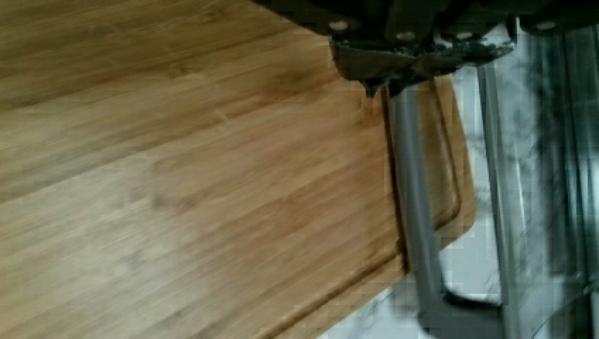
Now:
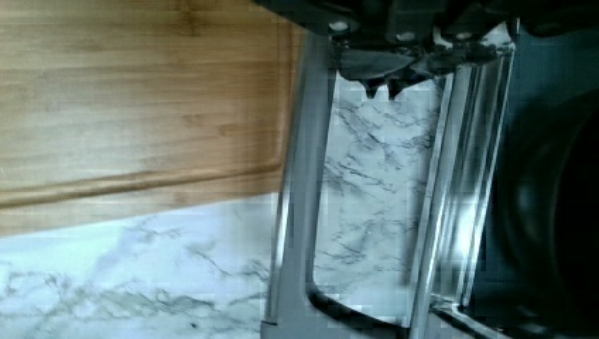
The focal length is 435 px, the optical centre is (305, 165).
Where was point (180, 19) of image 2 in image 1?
[368, 116]
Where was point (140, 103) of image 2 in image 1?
[361, 199]
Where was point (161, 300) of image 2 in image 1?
out of view
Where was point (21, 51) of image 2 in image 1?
[273, 189]
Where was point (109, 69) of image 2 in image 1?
[334, 179]
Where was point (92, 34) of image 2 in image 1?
[315, 154]
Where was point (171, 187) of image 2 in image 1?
[398, 260]
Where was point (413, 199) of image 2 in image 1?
[546, 199]
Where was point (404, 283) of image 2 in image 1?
[560, 272]
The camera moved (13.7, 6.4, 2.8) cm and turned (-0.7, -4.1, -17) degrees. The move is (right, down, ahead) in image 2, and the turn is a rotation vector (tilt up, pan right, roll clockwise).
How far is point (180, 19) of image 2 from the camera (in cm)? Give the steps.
Match in image 1: (368, 116)
Lens distortion: small
Corrected for the turn = (368, 116) rotated by (0.7, 4.1, 17) degrees = (412, 135)
Disparity in x = 412 − 180 = 232 px
Pixels from centre = 412 − 305 = 107 px
Depth = (focal length × move right − pixels from centre × move ahead) ÷ disparity = (435 × 13.7 − 107 × 2.8) ÷ 232 = (5959.5 − 299.6) ÷ 232 = 5659.9 ÷ 232 = 24.4 cm
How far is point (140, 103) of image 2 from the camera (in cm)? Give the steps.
Match in image 1: (361, 199)
Lens distortion: small
Corrected for the turn = (361, 199) rotated by (0.7, 4.1, 17) degrees = (381, 214)
Disparity in x = 381 − 140 = 241 px
Pixels from centre = 381 − 305 = 76 px
Depth = (focal length × move right − pixels from centre × move ahead) ÷ disparity = (435 × 13.7 − 76 × 2.8) ÷ 241 = (5959.5 − 212.8) ÷ 241 = 5746.7 ÷ 241 = 23.8 cm
